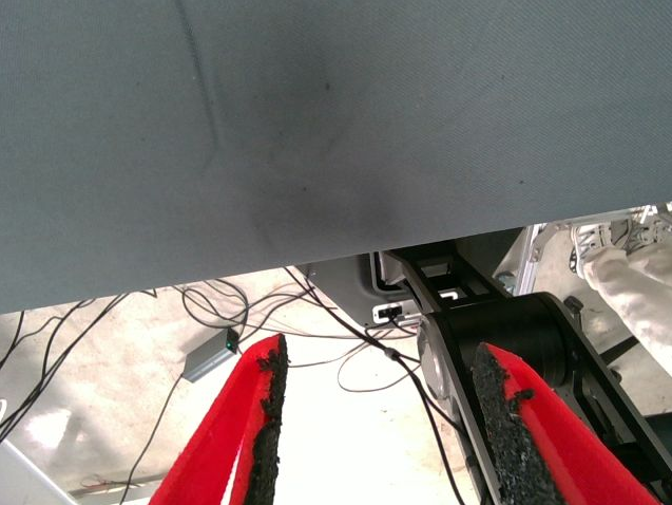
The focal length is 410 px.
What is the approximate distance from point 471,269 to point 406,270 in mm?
113

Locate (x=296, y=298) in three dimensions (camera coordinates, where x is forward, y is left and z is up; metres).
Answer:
(1.320, 0.125, -0.148)

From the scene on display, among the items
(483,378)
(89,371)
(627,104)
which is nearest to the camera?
(483,378)

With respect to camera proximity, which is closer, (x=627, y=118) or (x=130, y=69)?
(x=130, y=69)

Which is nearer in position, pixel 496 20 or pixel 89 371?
pixel 496 20

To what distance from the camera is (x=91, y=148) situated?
164 mm

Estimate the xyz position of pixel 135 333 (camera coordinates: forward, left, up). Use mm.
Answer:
(1328, 648, -262)

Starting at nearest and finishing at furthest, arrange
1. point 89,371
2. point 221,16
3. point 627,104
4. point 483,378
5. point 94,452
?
point 483,378 < point 221,16 < point 627,104 < point 89,371 < point 94,452

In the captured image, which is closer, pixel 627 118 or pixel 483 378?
pixel 483 378

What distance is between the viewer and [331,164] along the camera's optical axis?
18.0 centimetres

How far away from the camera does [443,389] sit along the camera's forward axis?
477 mm

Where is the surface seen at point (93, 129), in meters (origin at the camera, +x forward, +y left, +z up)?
(0.160, 0.094, 0.048)

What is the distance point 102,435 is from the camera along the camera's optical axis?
1.594 meters

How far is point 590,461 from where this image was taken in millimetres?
61

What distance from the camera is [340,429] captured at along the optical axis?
1736 millimetres

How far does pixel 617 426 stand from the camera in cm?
39.8

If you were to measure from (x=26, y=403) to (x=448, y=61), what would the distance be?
3.173ft

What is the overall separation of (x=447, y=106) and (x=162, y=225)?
5.33 inches

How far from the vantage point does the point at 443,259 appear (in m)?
0.780

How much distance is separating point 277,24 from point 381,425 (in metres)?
1.818

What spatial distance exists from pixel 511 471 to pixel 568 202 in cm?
16.9

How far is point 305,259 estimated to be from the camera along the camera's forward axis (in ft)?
0.675

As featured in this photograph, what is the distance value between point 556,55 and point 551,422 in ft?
0.516
